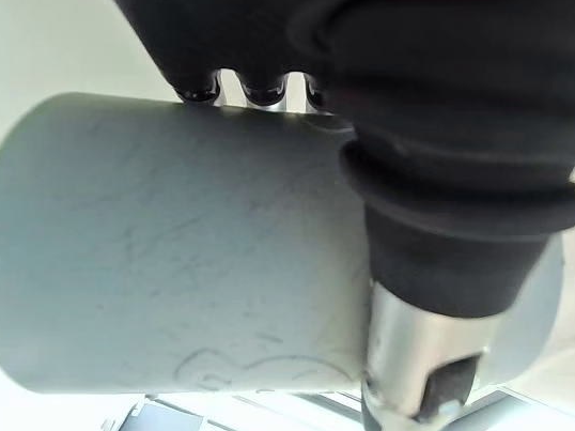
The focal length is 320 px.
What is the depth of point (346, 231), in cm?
8.3
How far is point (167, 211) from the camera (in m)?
0.08
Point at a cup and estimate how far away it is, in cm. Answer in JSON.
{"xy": [169, 249], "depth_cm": 7.8}
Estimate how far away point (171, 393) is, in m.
0.09
